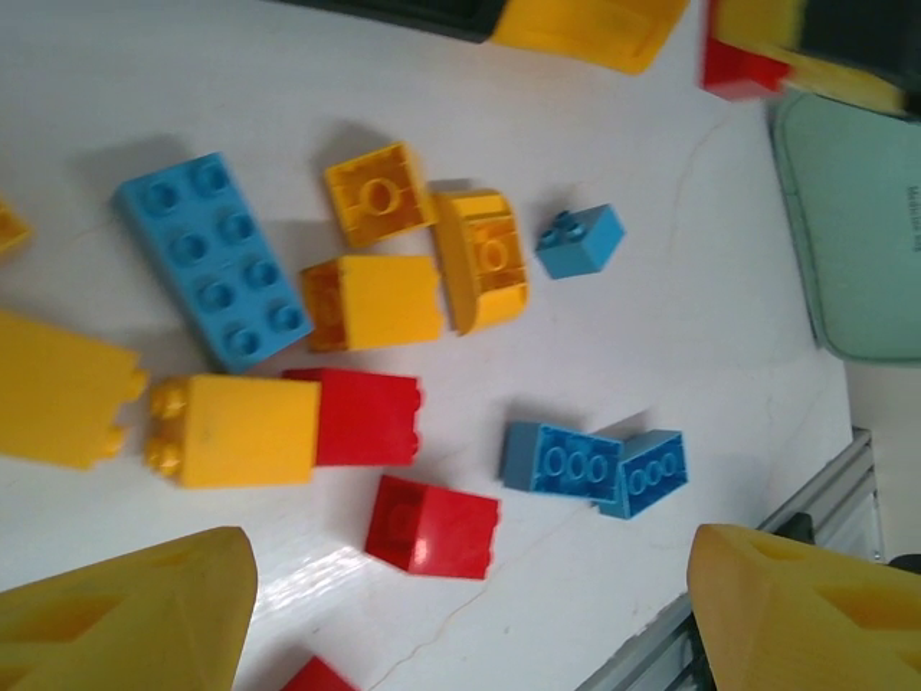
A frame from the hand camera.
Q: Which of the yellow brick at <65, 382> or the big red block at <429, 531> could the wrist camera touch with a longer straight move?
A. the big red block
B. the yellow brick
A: A
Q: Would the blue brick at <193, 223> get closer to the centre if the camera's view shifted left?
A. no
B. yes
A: B
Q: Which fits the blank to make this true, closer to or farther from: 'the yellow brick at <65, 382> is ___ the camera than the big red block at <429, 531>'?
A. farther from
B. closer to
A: B
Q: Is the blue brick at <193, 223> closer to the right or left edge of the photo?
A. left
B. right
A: A
